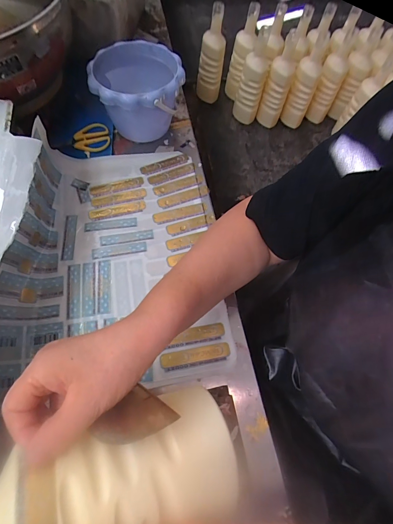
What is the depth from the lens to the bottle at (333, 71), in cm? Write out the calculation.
Opposite edges: (350, 28), (317, 124)
Physical span across the view ≈ 30.1 cm
Span in pixels = sqrt((350 - 317)^2 + (124 - 28)^2) = 102 px
Focal length ≈ 290 px
Distance = focal length * physical span / span in pixels = 290 * 30.1 / 102 = 85.6 cm
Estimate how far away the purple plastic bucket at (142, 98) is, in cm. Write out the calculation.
Opposite edges: (135, 40), (135, 142)
Physical span across the view ≈ 17.8 cm
Span in pixels = 142 - 40 = 102 px
Distance = focal length * physical span / span in pixels = 290 * 17.8 / 102 = 50.6 cm
